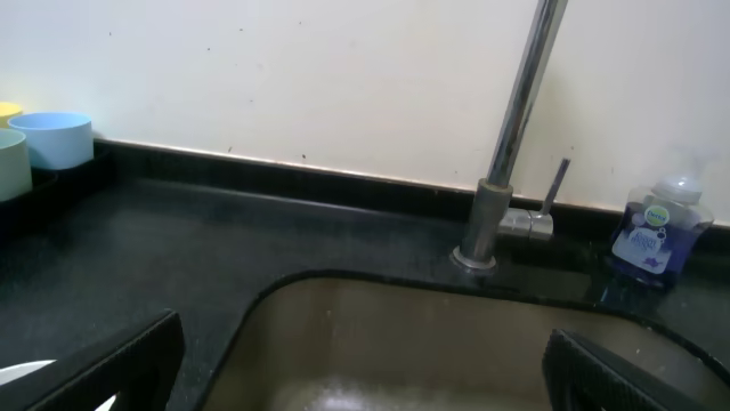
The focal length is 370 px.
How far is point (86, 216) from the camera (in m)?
0.363
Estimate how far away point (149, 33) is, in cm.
38.4
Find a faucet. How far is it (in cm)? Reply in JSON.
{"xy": [495, 218], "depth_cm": 33.5}
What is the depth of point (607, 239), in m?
0.423
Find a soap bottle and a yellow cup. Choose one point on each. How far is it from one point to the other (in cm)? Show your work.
Soap bottle: pixel (665, 220), depth: about 34.3 cm
Yellow cup: pixel (11, 110), depth: about 42.8 cm
Difference across the image: about 70.0 cm
Depth difference = 42.8 - 34.3 = 8.5 cm
Distance = sqrt(difference across the image^2 + depth difference^2) = sqrt(70.0^2 + 8.5^2) = 70.5 cm
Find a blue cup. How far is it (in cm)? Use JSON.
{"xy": [59, 137], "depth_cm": 39.1}
